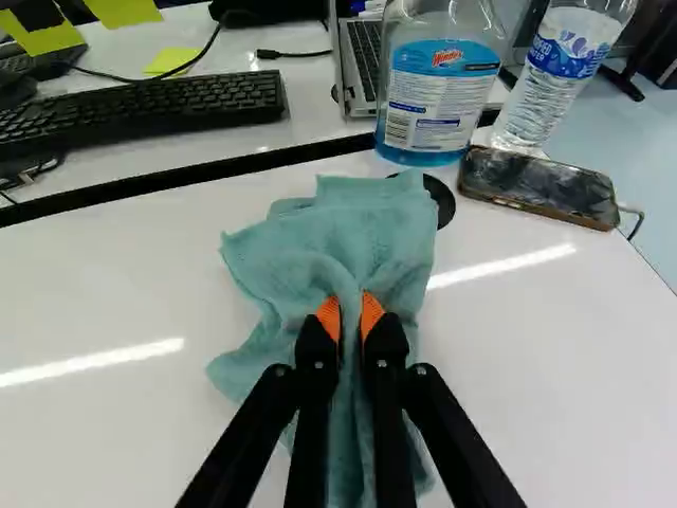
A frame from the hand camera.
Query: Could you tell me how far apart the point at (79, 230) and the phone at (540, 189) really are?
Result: approx. 49.3 cm
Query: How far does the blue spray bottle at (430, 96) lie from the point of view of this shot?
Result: approx. 23.5 cm
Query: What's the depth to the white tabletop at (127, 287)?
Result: approx. 22.9 cm
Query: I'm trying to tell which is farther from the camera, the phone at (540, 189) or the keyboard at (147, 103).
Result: the keyboard
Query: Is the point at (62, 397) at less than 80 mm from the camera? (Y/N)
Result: N
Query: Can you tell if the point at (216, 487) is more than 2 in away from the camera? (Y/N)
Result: Y
